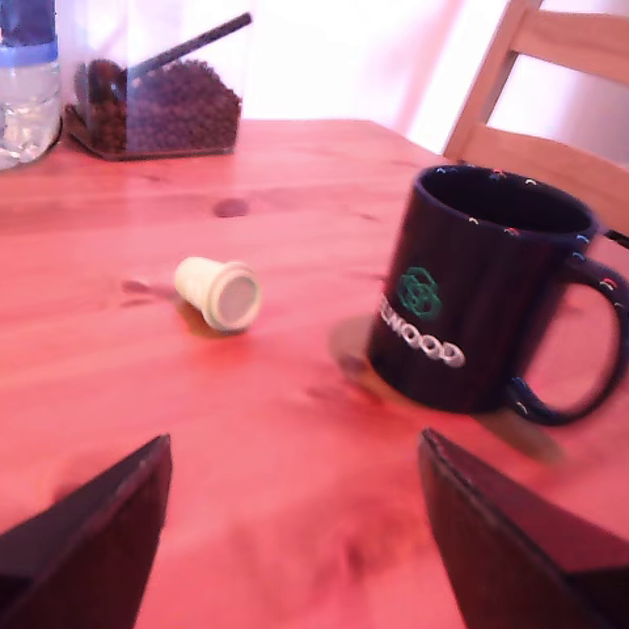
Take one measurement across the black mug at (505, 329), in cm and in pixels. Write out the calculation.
Real span ≈ 11.5 cm
Edge pixels: (481, 412), (549, 186)
Span in the image = √((549 - 481)² + (412 - 186)²) = 236 px
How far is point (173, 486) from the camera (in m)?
0.22
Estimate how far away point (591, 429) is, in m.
0.29
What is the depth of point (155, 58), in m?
0.49
